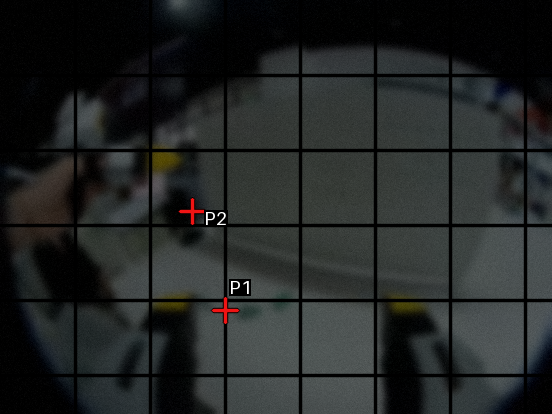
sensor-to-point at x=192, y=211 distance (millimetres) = 2543
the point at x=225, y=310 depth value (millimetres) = 300
